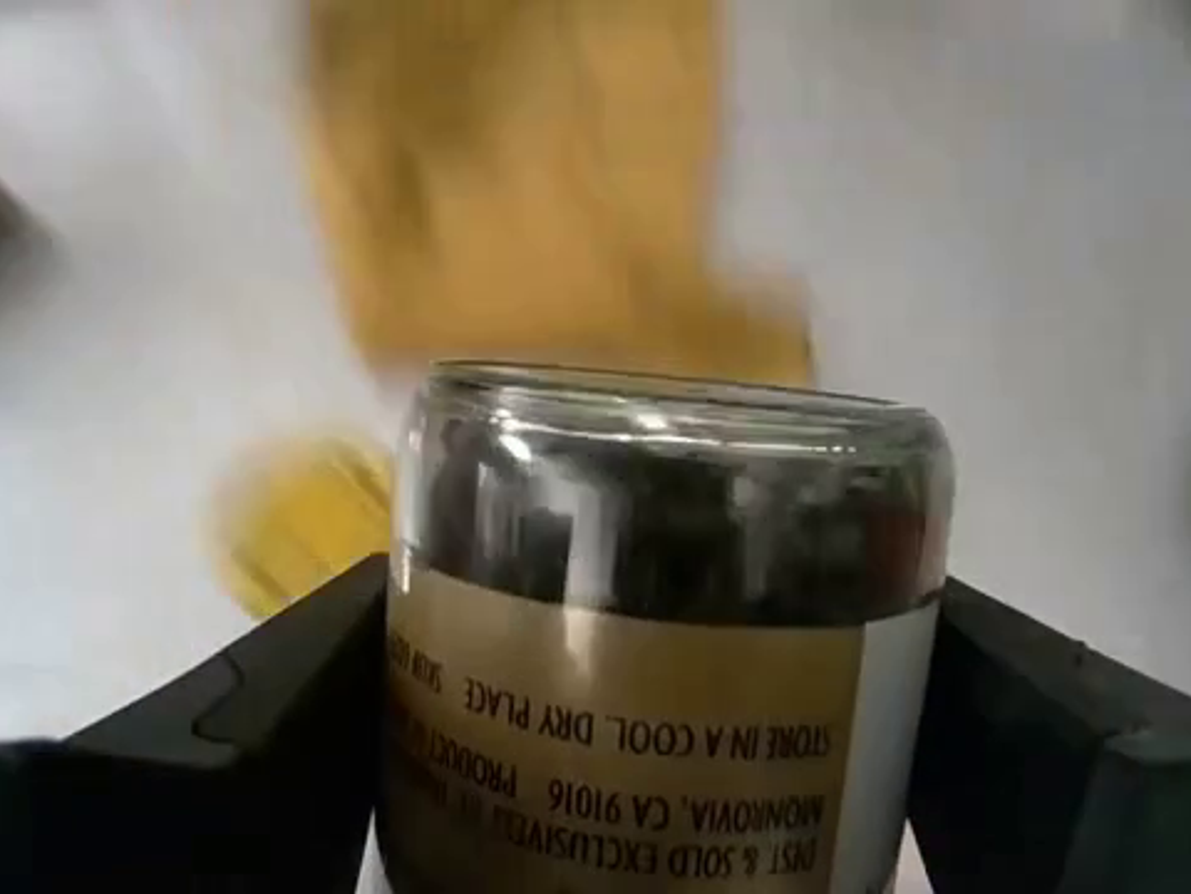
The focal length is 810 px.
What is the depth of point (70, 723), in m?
0.30
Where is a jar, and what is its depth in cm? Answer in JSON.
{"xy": [666, 584], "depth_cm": 6.9}
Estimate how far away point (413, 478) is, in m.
0.08
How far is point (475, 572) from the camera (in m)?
0.07
